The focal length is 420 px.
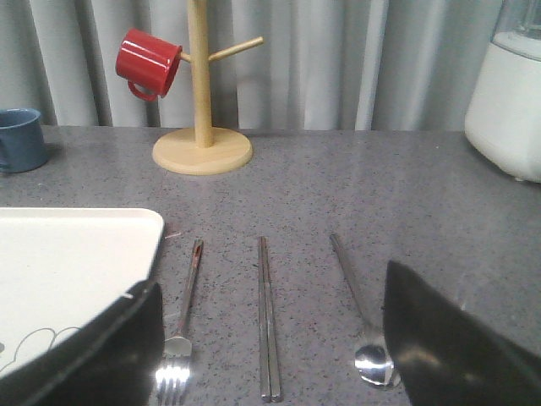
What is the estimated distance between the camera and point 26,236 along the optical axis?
0.439 m

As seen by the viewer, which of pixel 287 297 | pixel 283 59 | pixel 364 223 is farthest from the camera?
pixel 283 59

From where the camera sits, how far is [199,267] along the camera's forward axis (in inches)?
16.14

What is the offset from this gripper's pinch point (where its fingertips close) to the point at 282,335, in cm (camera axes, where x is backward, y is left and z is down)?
(-22.7, -0.9, 8.5)

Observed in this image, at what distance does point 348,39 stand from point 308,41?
0.066 meters

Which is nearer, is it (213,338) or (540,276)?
(213,338)

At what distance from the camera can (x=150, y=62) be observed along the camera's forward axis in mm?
539

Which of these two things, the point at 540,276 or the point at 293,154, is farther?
the point at 293,154

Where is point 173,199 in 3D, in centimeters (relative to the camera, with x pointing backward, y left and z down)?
(-51.4, 11.6, 0.7)

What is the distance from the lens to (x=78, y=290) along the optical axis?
1.239 feet

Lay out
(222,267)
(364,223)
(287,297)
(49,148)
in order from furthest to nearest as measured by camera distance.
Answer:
(49,148), (364,223), (222,267), (287,297)

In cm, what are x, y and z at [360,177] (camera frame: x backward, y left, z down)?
(-57.8, -12.8, -2.2)

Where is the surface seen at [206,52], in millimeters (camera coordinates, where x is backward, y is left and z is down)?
(-551, 81, -186)

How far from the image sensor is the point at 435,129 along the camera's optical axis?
74.0 cm

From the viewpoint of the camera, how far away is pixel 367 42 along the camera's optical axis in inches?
25.43

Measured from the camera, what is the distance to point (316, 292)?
0.386m

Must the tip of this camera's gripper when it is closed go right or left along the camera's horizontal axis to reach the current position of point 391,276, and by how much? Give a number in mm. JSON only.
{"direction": "right", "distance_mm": 30}

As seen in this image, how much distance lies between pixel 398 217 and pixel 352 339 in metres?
0.197

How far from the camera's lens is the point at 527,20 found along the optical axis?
62.4 centimetres

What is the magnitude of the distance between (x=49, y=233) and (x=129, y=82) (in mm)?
251

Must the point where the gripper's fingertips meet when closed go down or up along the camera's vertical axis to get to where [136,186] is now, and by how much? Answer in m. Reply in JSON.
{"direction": "up", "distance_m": 0.041}

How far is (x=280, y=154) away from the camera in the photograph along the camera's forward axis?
2.079 ft

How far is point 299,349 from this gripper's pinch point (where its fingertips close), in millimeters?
235

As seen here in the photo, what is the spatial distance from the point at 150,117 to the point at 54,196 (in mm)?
261

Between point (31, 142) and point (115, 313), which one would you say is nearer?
point (115, 313)

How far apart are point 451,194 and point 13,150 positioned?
573mm

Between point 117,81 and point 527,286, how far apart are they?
626 millimetres
